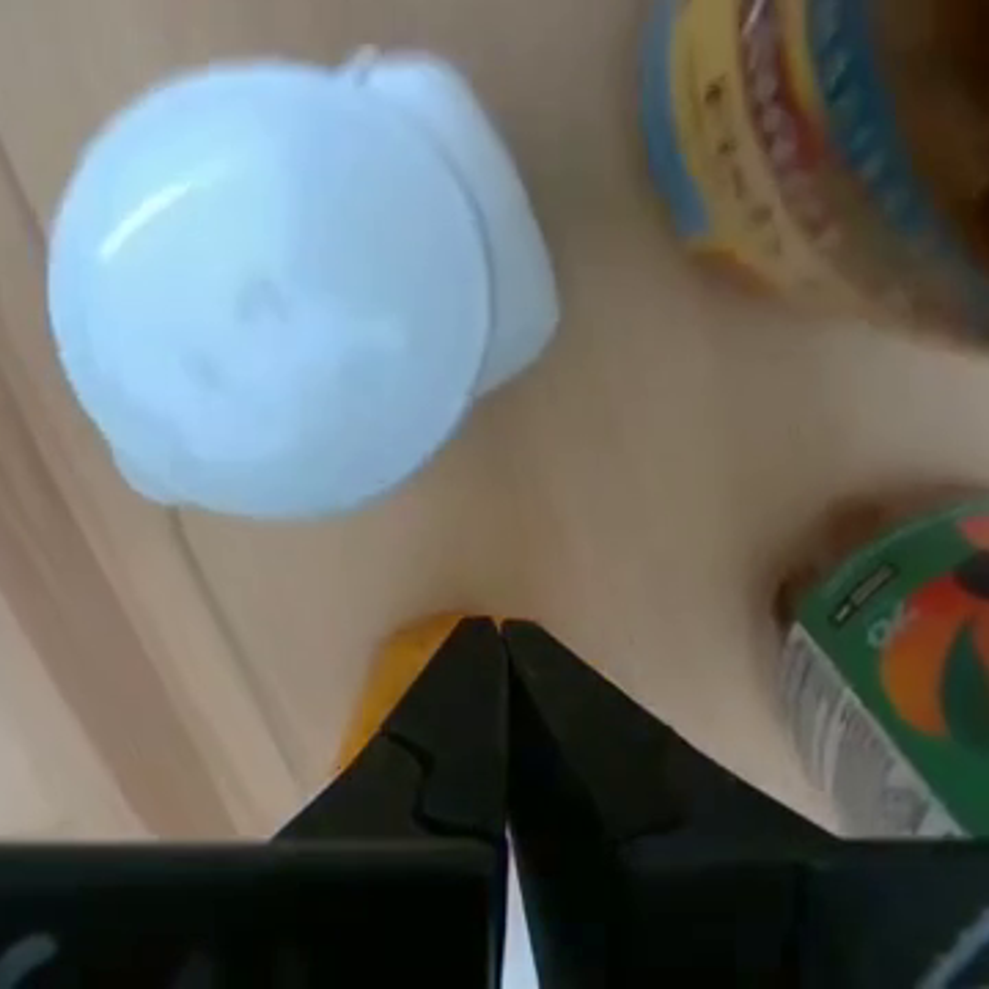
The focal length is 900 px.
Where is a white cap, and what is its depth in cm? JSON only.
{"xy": [273, 317], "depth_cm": 7.7}
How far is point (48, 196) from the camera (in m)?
0.201
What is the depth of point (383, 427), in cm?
8.0
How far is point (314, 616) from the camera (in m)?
0.177
